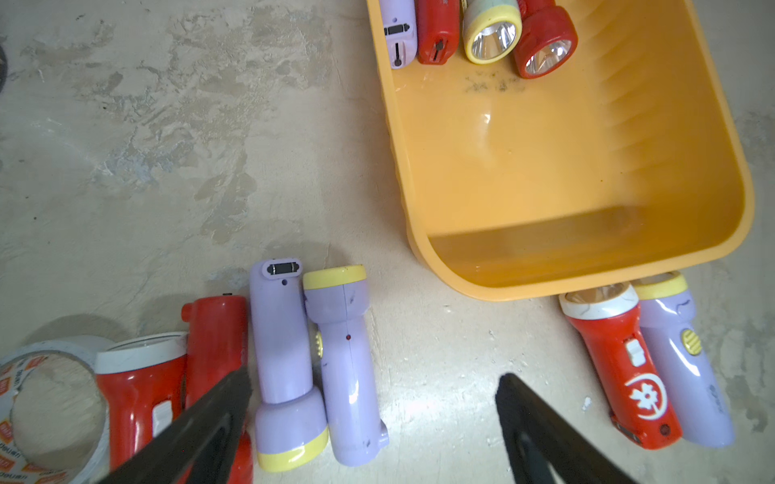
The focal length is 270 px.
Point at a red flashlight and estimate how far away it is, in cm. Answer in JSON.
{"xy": [547, 44], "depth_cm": 22.9}
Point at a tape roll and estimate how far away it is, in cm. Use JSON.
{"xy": [79, 348], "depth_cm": 17.4}
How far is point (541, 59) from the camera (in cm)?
24.3
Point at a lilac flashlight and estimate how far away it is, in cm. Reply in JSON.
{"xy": [335, 288], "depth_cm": 17.5}
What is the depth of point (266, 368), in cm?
17.3
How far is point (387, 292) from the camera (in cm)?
22.1
